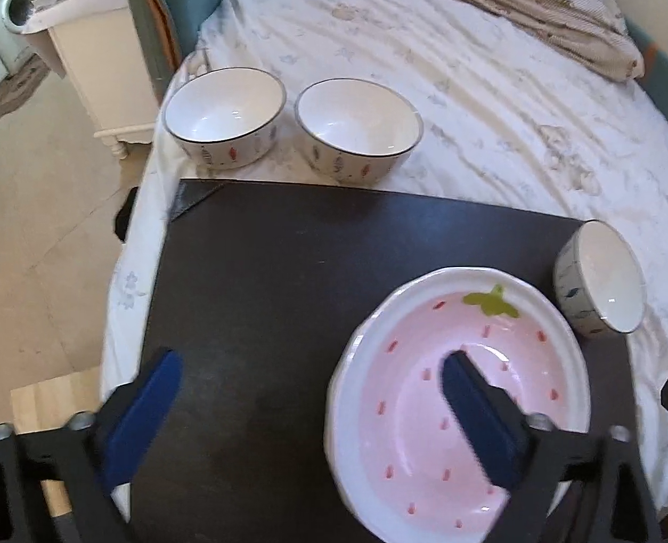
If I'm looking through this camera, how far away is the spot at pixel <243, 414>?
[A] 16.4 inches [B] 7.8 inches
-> B
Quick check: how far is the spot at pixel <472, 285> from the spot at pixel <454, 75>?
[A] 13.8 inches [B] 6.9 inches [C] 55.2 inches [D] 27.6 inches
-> A
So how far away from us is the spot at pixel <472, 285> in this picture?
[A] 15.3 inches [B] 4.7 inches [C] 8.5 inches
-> C
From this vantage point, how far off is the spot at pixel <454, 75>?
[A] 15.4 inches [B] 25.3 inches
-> A
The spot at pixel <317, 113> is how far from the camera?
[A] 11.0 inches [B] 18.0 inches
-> A
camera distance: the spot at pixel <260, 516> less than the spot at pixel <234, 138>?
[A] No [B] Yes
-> B
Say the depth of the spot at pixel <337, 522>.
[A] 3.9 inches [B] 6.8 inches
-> B
